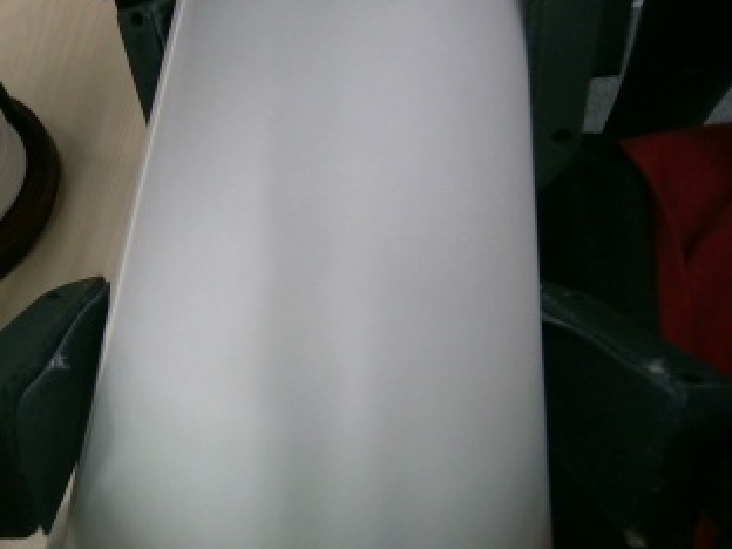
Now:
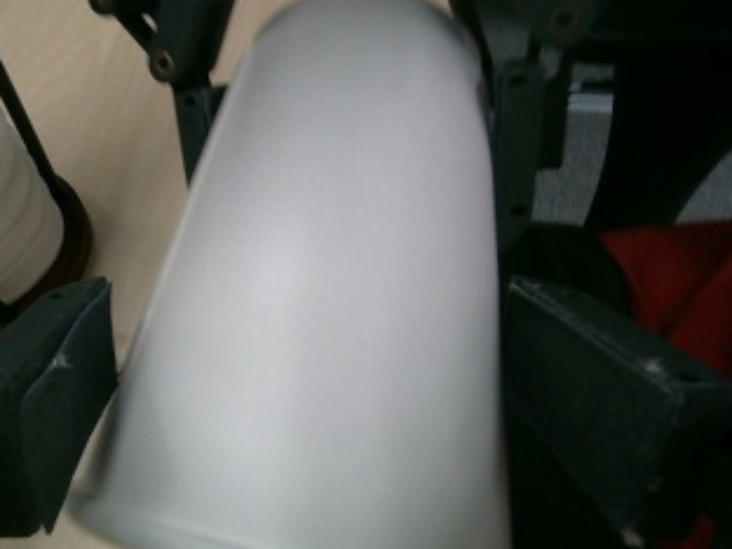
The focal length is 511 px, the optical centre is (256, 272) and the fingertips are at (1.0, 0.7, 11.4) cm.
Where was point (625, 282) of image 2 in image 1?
[649, 193]
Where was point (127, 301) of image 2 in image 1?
[102, 236]
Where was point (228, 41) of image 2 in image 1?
out of view
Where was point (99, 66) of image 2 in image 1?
out of view
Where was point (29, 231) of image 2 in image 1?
out of view
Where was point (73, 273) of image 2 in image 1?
[42, 207]
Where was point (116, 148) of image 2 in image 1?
[81, 66]
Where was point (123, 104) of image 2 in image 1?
[86, 14]
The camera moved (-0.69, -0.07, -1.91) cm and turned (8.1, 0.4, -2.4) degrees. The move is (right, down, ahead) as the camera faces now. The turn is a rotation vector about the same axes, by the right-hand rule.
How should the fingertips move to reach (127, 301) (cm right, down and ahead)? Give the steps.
Match in image 1: (102, 236)
Lens distortion: small
Corrected for the turn = (102, 236) rotated by (-8.1, -0.4, 2.4) degrees = (98, 302)
Shift in x = 98 - 127 = -29 px
Pixels from centre = 98 - 256 = -158 px
Depth = (focal length * move right - pixels from centre * move ahead) / shift = (511 * (-0.69) - (-158) * (-1.91)) / (-29) = (-352.59 - 301.78) / (-29) = -654.37 / (-29) = 22.6 cm
Right of the camera = (x - centre x) * depth / focal length = (127 - 256) * 22.6 / 511 = -5.7 cm
Down from the camera = (y - centre y) * depth / focal length = (301 - 272) * 22.6 / 511 = 1.3 cm
Offset = (right, down, depth) - fingertips = (-5.7, 1.3, 22.6) - (1.0, 0.7, 11.4) = (-6.7, 0.6, 11.2) cm
Between the fingers? no
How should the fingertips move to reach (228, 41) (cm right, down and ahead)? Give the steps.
Match in image 1: out of view, so can't triangulate
Depth by eye ≈ 32.1 cm
Right of the camera = (x - centre x) * depth / focal length = (228 - 256) * 32.1 / 511 = -1.8 cm
Down from the camera = (y - centre y) * depth / focal length = (41 - 272) * 32.1 / 511 = -14.5 cm
Offset = (right, down, depth) - fingertips = (-1.8, -14.5, 32.1) - (1.0, 0.7, 11.4) = (-2.8, -15.2, 20.7) cm
Between the fingers? no
